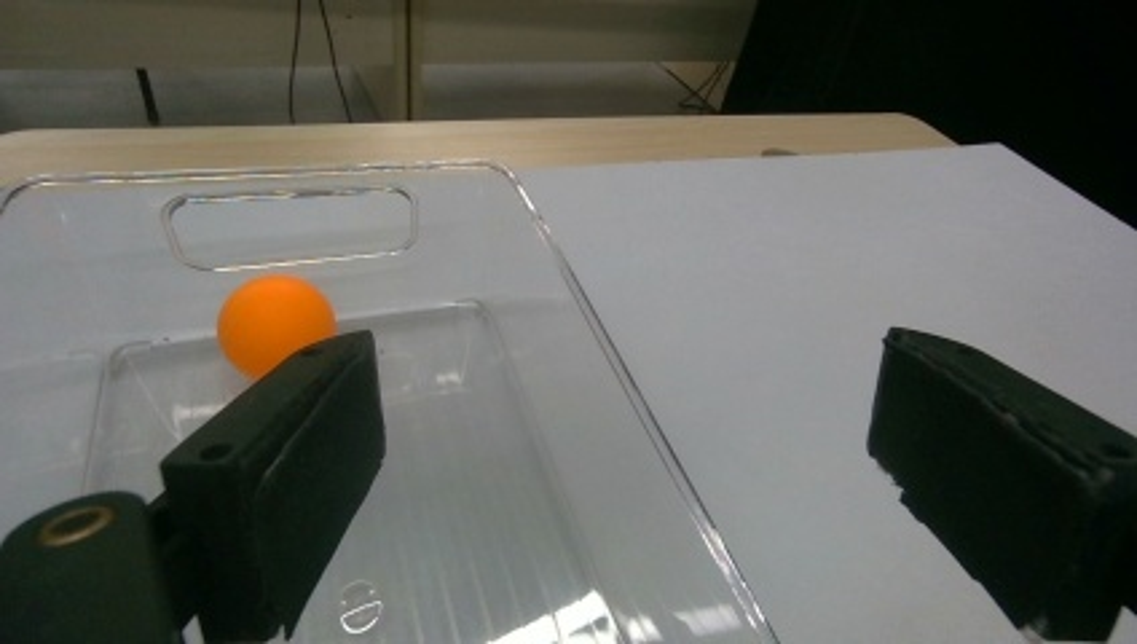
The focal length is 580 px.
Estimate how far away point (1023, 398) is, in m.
0.072
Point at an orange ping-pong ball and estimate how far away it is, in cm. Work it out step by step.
Location: (277, 315)
Endpoints: (221, 348), (318, 291)
Span in the image = √((318 − 221)² + (348 − 291)²) = 113 px
Real span ≈ 4.0 cm
Depth = focal length × real span / span in the image = 580 × 4.0 / 113 = 20.5 cm
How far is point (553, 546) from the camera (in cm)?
20.9
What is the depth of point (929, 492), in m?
0.081
